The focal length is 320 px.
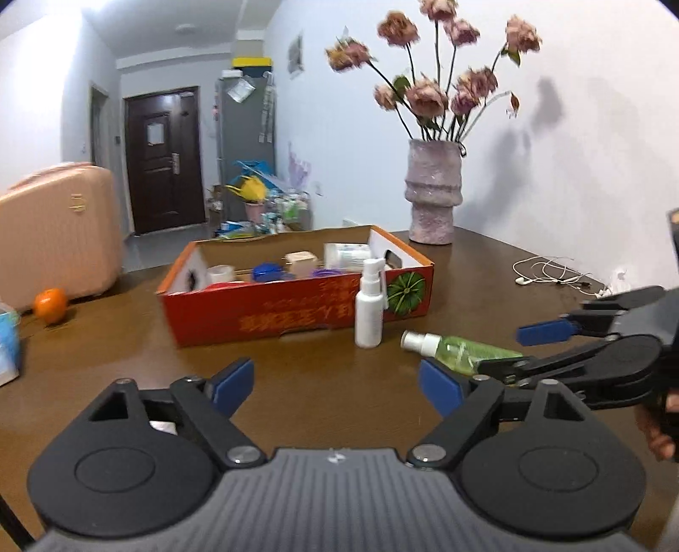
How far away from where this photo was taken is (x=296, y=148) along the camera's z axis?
2.305 meters

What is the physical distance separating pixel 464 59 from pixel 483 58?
0.074 metres

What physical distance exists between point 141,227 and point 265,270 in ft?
15.055

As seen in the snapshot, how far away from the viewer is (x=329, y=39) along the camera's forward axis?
1.426 metres

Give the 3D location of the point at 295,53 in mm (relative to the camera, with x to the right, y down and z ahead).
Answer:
(-320, -1715, 1895)

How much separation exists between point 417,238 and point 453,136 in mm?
254

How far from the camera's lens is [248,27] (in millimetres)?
2625

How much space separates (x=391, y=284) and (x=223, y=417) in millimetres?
315

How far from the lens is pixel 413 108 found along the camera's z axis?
48.1 cm

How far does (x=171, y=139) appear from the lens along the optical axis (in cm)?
379.0

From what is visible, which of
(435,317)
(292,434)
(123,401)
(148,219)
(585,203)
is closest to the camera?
(123,401)

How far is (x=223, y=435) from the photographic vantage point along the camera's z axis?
65 mm

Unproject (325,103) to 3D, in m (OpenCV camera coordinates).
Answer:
(-0.076, -1.062, 1.662)

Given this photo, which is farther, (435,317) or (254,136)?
(254,136)

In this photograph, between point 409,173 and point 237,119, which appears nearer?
point 409,173

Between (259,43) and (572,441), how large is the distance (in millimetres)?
4055

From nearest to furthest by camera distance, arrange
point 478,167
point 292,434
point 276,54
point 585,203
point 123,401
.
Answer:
point 123,401
point 292,434
point 585,203
point 478,167
point 276,54

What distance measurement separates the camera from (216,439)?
0.063 metres

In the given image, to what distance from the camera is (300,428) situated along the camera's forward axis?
24.0 centimetres

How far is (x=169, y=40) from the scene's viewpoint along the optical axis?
2.716 meters

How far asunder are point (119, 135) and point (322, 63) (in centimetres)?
356.0

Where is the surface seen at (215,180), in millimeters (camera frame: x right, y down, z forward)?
(-1818, -1529, 4282)

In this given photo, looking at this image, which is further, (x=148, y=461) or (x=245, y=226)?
(x=245, y=226)
